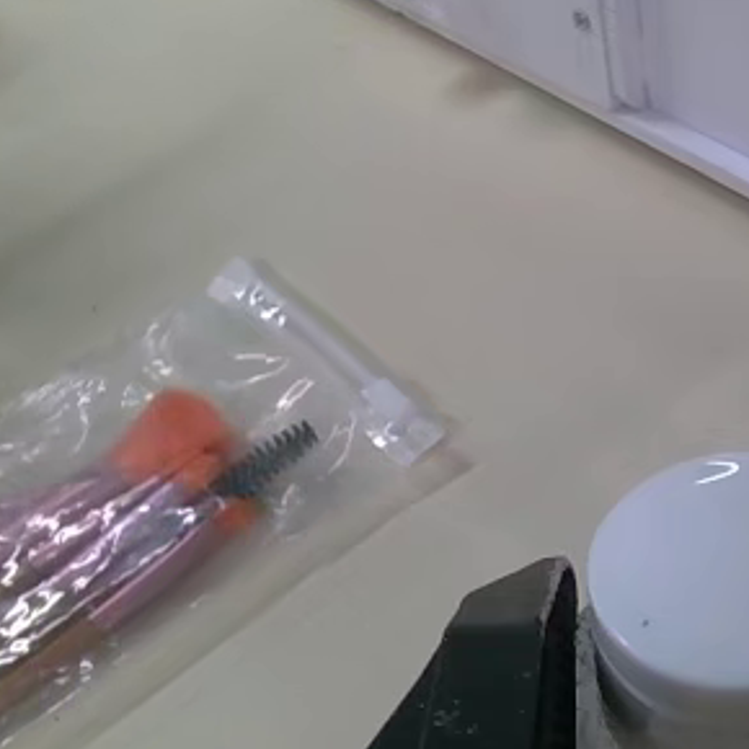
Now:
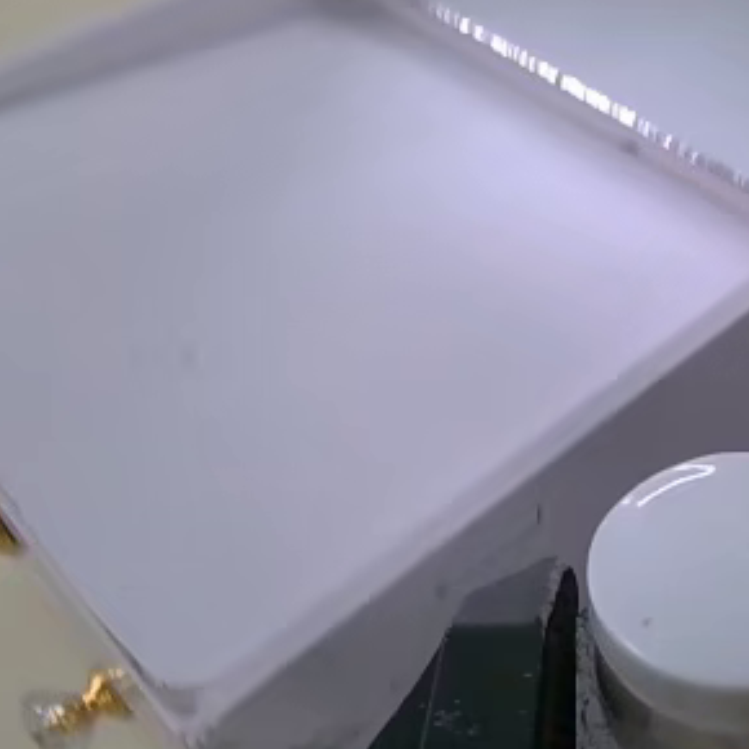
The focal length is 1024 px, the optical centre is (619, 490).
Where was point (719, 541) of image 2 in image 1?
moved
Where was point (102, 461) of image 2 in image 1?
out of view
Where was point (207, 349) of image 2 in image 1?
out of view
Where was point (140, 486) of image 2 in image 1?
out of view
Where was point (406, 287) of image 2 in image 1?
out of view
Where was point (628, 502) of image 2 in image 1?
moved
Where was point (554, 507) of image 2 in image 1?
out of view
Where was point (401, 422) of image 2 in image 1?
out of view
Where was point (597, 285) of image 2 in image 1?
out of view
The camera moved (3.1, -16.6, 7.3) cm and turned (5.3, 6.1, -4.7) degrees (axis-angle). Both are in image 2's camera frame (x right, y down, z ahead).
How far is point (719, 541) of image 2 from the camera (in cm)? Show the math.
Match in image 1: it moved, so can't triangulate
Depth by eye ≈ 8.7 cm
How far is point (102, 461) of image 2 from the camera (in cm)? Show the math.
Match in image 1: out of view, so can't triangulate
Depth by eye ≈ 14.8 cm
